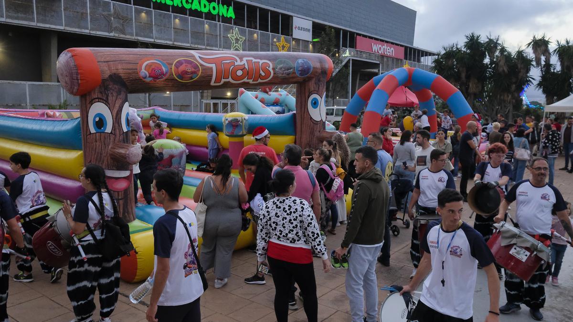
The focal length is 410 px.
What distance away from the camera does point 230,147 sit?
8.88 meters

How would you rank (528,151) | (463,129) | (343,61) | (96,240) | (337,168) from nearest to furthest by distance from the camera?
(96,240) → (337,168) → (528,151) → (463,129) → (343,61)

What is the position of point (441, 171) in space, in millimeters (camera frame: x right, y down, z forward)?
(1832, 118, 4801)

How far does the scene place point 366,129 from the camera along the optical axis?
11336 millimetres

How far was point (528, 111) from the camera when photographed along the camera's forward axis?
89.1 feet

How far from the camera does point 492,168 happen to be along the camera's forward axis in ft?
17.7

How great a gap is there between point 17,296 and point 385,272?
13.8 ft

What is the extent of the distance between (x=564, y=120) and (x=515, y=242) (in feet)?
67.0

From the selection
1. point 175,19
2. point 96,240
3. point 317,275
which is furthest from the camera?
point 175,19

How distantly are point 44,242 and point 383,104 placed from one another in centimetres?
975

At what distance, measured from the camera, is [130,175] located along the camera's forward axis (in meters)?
5.42

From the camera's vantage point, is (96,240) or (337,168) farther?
(337,168)

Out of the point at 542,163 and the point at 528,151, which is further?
the point at 528,151

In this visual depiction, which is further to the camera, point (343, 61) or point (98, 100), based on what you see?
point (343, 61)

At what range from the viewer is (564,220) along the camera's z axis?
3910 mm

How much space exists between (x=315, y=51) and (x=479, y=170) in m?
32.8

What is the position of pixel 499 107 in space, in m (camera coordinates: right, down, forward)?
(14.82, -3.75, 28.31)

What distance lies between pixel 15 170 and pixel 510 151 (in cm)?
826

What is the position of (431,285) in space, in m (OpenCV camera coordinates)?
(0.96, 0.83, 2.70)

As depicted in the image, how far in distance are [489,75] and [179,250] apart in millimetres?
29659

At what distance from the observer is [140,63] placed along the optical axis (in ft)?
17.7

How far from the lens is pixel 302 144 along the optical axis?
8.34m

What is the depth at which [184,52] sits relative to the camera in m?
6.04
